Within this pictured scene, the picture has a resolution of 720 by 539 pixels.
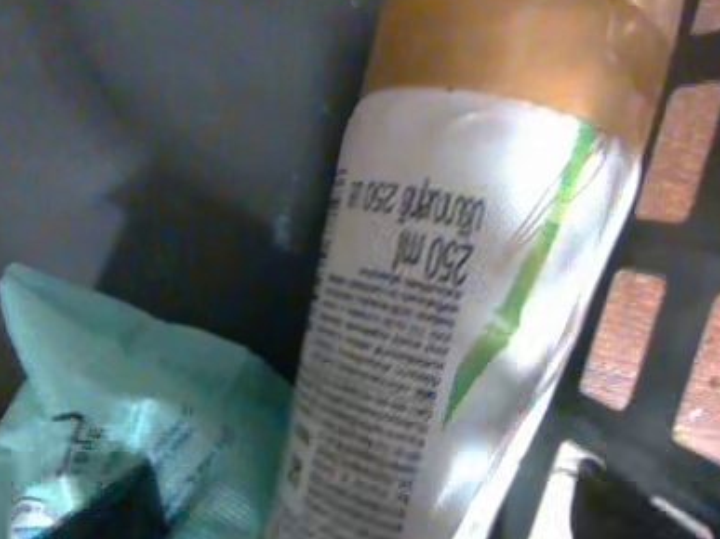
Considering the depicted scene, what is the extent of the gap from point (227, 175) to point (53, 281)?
36 millimetres

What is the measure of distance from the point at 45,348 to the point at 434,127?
6.7cm

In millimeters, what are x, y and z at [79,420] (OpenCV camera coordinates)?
(-42, 23, 90)

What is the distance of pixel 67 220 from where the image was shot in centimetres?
11.0

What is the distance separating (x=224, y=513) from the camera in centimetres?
9.3

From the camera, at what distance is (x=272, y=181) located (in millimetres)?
117

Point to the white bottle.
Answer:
(462, 318)

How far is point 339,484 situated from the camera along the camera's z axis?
8.5 centimetres

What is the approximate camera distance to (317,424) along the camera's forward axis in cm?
8.7

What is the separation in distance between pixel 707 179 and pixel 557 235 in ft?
0.13

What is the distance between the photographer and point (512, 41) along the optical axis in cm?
8.2

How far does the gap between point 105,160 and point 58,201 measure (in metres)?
0.01

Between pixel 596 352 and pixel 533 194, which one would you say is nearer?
pixel 533 194

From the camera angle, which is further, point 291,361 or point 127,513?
point 291,361

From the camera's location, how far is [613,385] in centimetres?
11.1

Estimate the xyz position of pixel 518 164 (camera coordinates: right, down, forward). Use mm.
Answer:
(21, -14, 80)

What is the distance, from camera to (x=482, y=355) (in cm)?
8.1
